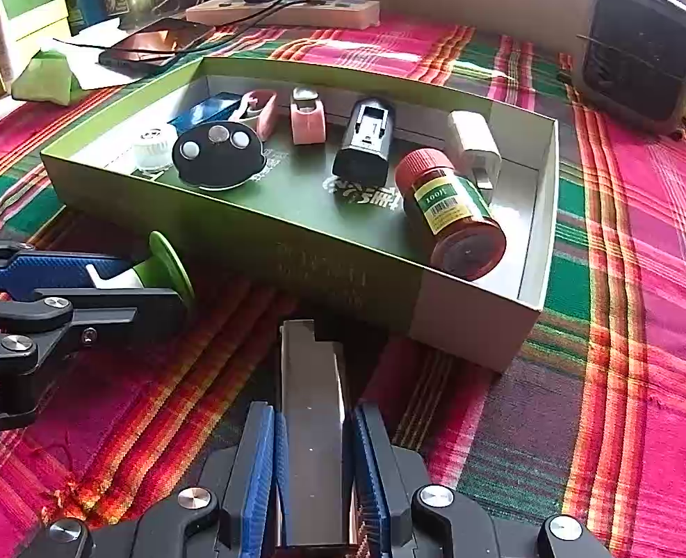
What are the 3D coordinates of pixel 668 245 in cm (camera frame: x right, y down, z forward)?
(19.2, -2.3, 19.7)

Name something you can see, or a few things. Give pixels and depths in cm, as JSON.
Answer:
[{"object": "metal stapler", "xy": [315, 398], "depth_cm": 12.1}]

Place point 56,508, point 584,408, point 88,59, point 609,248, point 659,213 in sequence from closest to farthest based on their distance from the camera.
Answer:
point 56,508
point 584,408
point 609,248
point 659,213
point 88,59

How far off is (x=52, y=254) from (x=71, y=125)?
0.233 metres

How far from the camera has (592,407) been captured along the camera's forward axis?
5.14 inches

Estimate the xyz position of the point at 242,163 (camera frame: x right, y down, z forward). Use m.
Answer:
(-0.049, -0.058, 0.204)

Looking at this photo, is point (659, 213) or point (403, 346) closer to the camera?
point (403, 346)

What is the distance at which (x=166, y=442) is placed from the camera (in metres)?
0.122

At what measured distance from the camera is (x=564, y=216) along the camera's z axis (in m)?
0.205

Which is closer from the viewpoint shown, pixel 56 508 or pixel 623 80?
pixel 56 508

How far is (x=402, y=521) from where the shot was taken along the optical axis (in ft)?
0.233

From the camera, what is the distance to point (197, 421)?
127 millimetres

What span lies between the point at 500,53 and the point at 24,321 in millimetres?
490

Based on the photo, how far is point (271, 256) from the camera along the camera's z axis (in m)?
0.152

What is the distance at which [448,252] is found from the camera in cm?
15.2

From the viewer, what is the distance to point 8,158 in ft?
0.861

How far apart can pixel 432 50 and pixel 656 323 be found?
1.138ft

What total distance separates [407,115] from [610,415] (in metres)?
0.192
